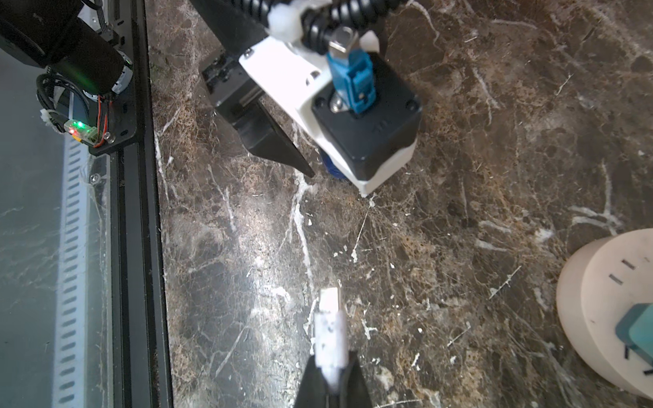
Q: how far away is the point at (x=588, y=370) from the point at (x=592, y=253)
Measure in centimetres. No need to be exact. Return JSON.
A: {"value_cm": 8}
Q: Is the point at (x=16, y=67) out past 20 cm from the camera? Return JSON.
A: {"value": true}
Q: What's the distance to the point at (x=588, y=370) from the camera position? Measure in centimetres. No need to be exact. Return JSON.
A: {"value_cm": 18}
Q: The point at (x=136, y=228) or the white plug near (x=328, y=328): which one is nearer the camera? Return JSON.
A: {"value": "white plug near (x=328, y=328)"}
